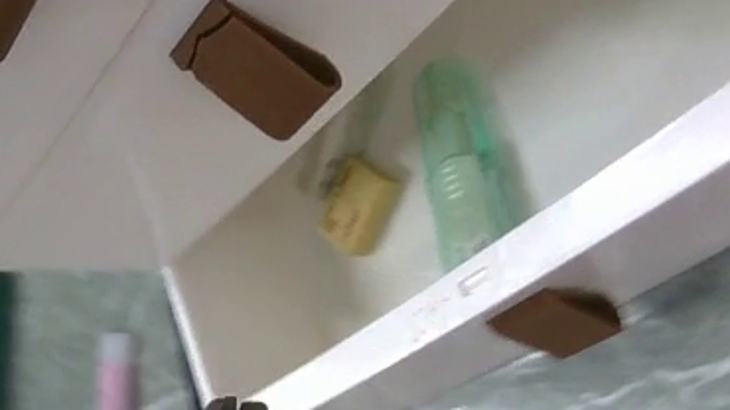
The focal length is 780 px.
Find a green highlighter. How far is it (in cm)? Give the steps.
Pixel: (468, 148)
Endpoints: (424, 168), (504, 154)
Size in pixels = sqrt((504 - 424)^2 + (168 - 154)^2) = 81 px
Physical size ≈ 2.7 cm
Distance from the camera = focal length * physical size / size in pixels = 780 * 2.7 / 81 = 26.0 cm
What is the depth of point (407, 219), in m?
0.298
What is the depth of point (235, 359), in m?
0.295
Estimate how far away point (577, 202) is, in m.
0.173
